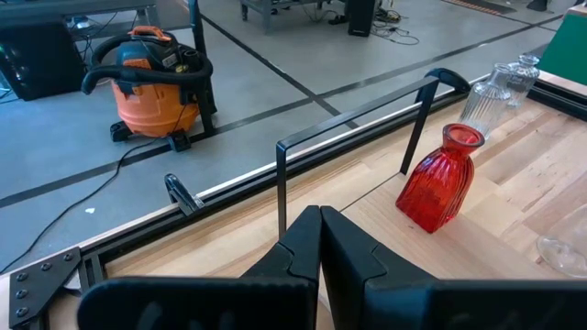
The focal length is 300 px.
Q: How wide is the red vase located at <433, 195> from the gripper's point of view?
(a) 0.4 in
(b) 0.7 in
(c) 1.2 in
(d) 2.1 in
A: (d)
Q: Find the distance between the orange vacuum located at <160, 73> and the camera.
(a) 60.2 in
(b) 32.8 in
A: (a)
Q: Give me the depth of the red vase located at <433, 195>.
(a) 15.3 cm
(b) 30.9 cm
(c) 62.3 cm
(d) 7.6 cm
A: (b)
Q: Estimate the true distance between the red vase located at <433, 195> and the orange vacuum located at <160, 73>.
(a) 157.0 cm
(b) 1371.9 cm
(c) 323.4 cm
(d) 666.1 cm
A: (a)
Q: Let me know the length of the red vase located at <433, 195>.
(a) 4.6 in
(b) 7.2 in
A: (a)
